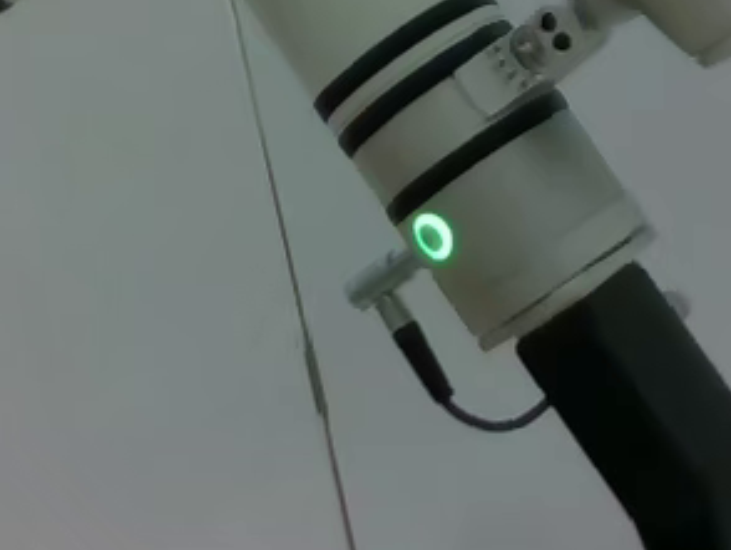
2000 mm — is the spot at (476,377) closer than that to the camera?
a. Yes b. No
a. Yes

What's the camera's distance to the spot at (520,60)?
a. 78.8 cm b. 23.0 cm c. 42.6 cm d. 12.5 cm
c. 42.6 cm

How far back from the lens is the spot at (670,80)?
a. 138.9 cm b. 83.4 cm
b. 83.4 cm

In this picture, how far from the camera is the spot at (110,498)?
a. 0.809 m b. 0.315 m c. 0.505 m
a. 0.809 m

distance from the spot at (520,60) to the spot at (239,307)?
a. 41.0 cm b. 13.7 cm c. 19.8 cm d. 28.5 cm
a. 41.0 cm

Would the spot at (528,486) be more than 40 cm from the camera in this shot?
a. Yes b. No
a. Yes

